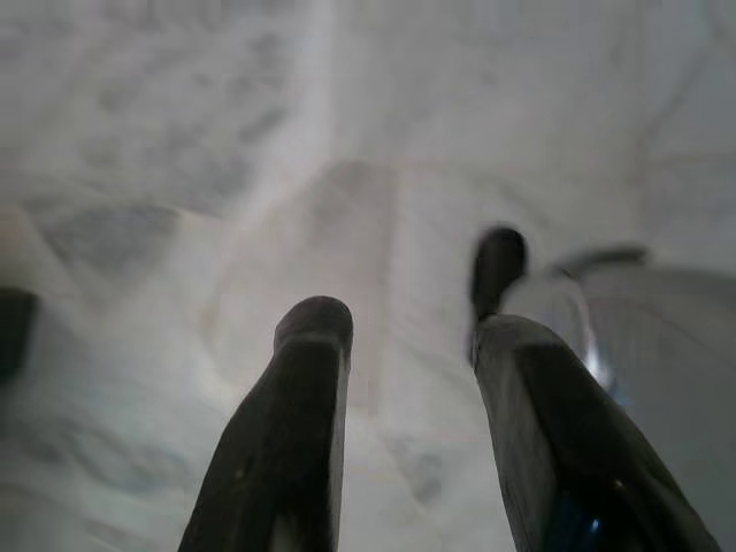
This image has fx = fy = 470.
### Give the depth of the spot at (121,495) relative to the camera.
33.4 inches

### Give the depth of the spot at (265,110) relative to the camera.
25.9 inches

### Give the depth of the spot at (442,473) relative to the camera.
26.8 inches

